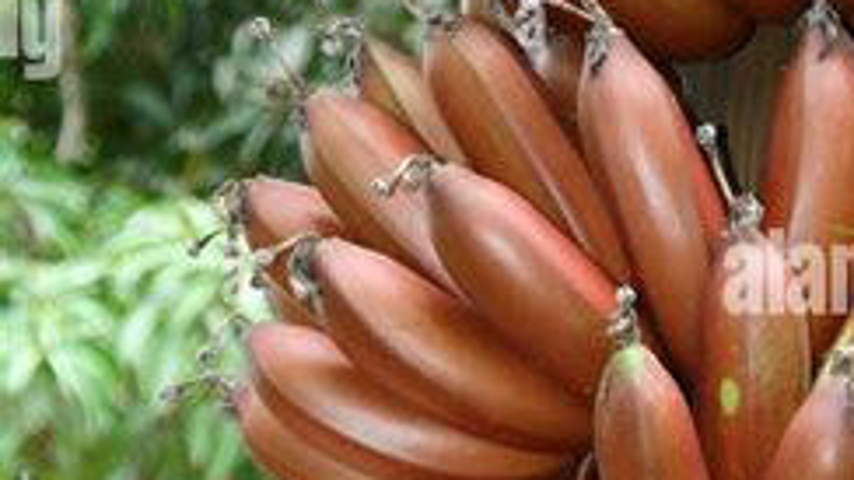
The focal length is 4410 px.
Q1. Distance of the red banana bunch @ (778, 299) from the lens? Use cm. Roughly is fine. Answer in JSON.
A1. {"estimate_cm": 159}

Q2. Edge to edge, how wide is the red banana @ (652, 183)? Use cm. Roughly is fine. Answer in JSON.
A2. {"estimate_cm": 4}

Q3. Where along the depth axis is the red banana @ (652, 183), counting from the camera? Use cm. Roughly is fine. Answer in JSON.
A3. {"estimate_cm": 160}

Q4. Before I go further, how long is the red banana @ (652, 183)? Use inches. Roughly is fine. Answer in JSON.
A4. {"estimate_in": 5}

